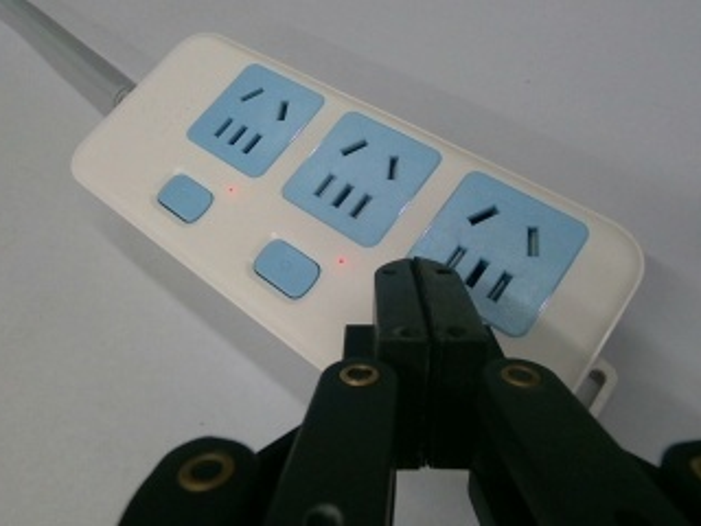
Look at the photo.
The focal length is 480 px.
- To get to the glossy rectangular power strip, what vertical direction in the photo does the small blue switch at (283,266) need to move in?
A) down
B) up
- B
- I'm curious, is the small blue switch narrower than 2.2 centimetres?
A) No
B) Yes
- B
